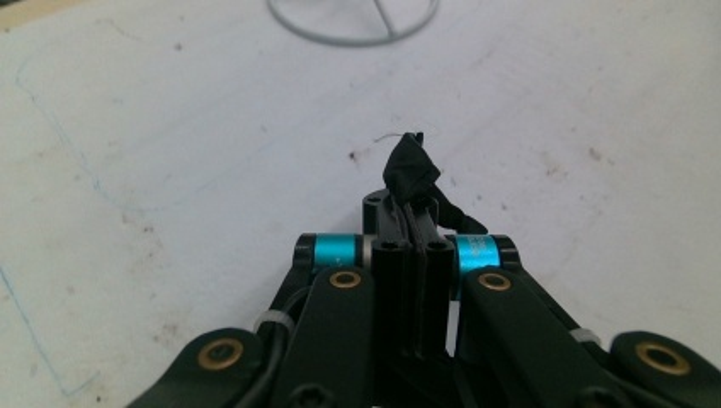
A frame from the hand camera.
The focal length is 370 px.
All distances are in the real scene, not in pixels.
**Find the distance between pixel 164,230 and pixel 17,77. A rough figure will do. Spell it out.**
Six inches.

**What is the distance between pixel 597,201 and pixel 104,70, measured point to point? A rough figure will do. Spell it out.**
Thirteen inches.

**which one closer to camera, pixel 17,77 or pixel 164,230?**
Pixel 164,230.

**Is it pixel 570,63 or pixel 618,232 that's closer to the camera?**
Pixel 618,232.

**How far back from the lens is pixel 597,201? A rough figure will do. Spell it out.**
Eight inches.

**Now find how far pixel 68,116 is from pixel 570,63. A rough figure will do. Spell it out.**
Thirteen inches.

**Report the depth value at pixel 104,70. A rough figure will do. Spell it out.**
Ten inches.

